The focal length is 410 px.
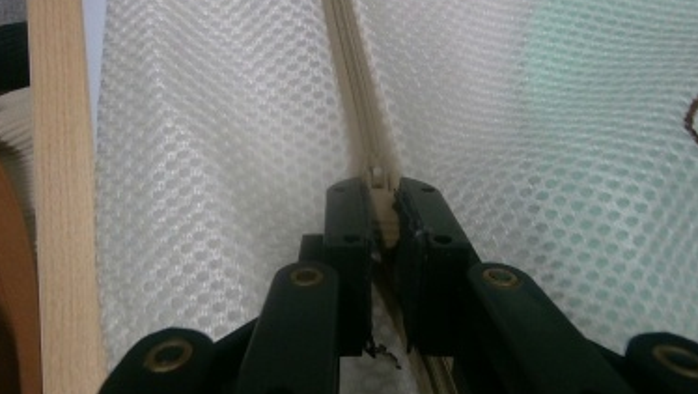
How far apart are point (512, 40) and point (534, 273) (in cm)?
8.4

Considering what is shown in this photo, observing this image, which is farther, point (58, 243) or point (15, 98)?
point (15, 98)

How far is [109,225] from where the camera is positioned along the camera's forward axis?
11.5cm

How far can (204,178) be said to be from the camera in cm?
11.8

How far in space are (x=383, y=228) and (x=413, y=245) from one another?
1.6cm

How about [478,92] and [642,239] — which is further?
[478,92]

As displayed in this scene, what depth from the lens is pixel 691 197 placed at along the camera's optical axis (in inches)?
4.44

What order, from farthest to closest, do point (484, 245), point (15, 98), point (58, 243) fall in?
1. point (15, 98)
2. point (58, 243)
3. point (484, 245)

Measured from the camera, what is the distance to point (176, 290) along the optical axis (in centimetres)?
11.0

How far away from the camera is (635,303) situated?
106 millimetres

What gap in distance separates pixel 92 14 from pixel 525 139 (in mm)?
158

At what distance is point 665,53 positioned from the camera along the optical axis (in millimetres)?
136

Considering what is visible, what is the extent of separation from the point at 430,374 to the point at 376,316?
1.6cm

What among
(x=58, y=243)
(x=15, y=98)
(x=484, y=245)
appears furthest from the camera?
(x=15, y=98)

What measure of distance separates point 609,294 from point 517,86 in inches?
2.77

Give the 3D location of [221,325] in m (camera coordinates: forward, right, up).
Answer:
(0.097, -0.031, -0.031)

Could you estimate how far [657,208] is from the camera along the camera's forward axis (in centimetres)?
11.2

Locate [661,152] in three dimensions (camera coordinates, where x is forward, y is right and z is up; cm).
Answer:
(11.7, 8.9, 1.3)

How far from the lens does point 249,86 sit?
0.132 metres

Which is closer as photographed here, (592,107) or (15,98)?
(592,107)

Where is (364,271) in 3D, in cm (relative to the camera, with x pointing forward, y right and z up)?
(7.5, 0.3, -1.4)

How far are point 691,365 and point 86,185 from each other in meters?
0.158

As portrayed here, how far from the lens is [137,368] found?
5.4 centimetres
